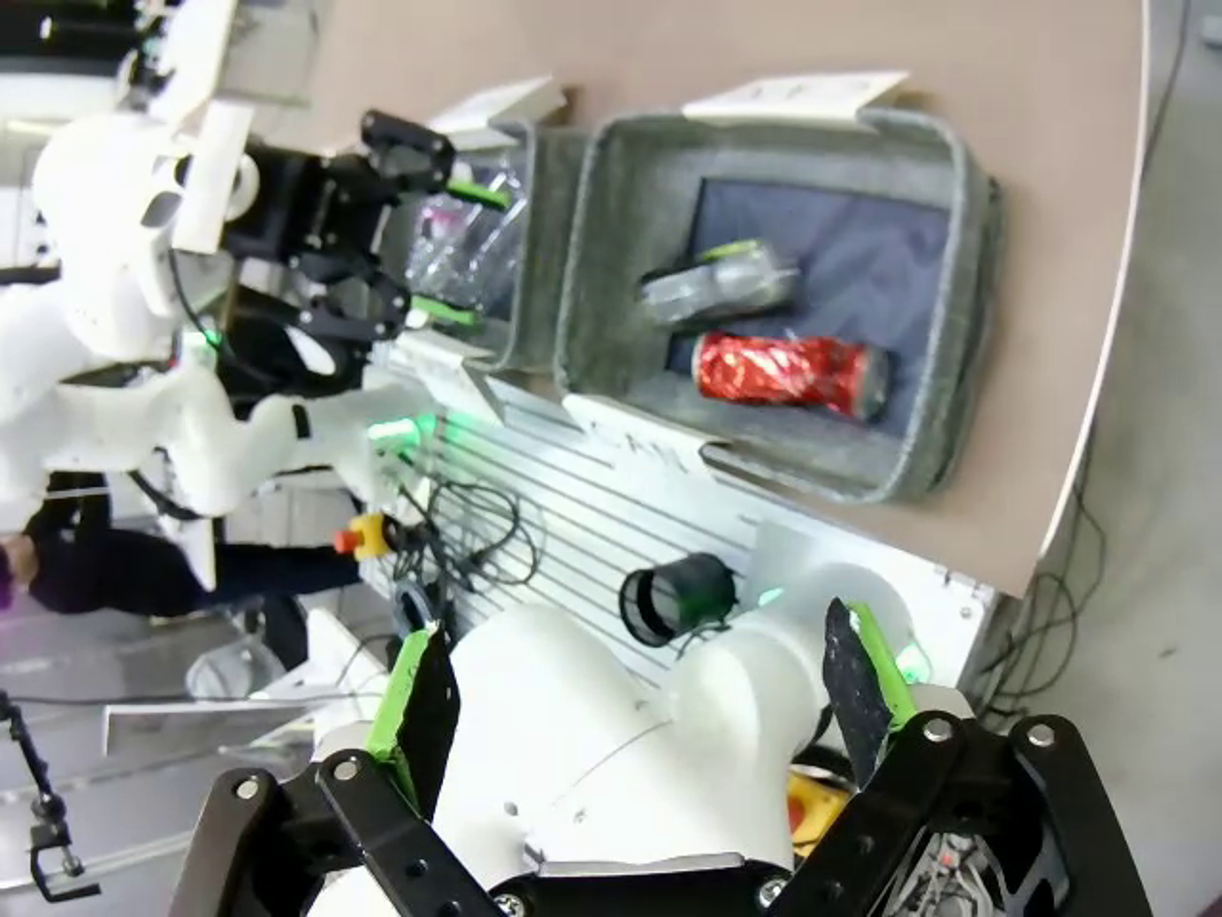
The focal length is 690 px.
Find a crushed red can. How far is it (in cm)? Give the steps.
Location: (833, 373)
Opposite edges: (786, 403), (795, 340)
Span in the image = sqrt((795 - 786)^2 + (403 - 340)^2) = 64 px
True span ≈ 4.4 cm
Depth = focal length * true span / span in the image = 690 * 4.4 / 64 = 47.4 cm
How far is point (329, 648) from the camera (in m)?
1.174
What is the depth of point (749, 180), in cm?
50.2
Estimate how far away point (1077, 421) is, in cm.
35.8
